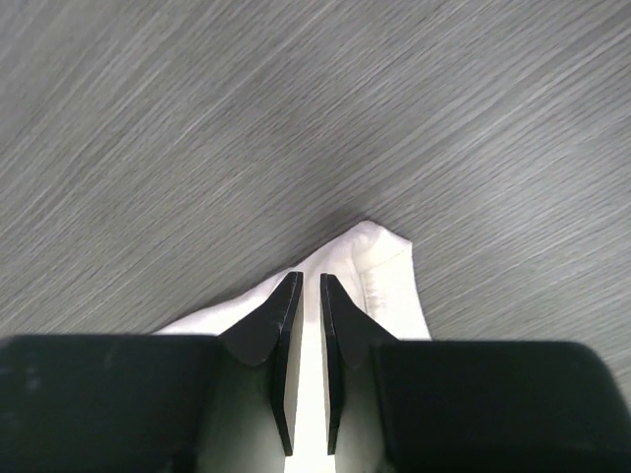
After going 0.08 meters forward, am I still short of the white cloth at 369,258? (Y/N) N
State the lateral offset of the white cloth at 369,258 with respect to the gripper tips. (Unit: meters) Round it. 0.03 meters to the right, approximately.
